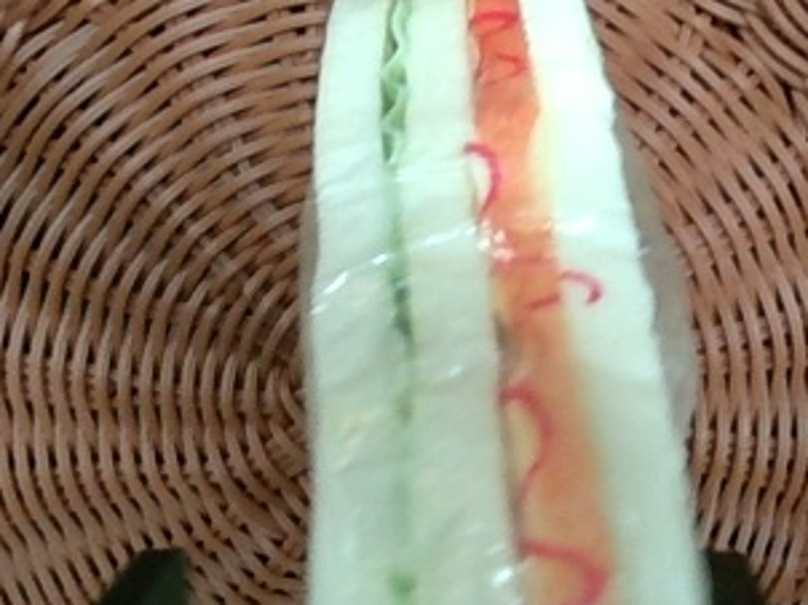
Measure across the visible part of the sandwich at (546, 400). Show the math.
True size ≈ 5.2 cm
Endpoints: (308, 412), (688, 394)
Size in the image = √((688 - 308)² + (412 - 394)²) = 380 px
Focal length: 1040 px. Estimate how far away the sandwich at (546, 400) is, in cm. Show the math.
Depth = focal length · true size / size in the image = 1040 · 5.2 / 380 = 14.2 cm
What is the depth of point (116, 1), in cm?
22.3
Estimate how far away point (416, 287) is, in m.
0.142
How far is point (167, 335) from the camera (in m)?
0.233
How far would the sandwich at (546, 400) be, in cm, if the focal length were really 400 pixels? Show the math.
Depth = focal length · true size / size in the image = 400 · 5.2 / 380 = 5.5 cm
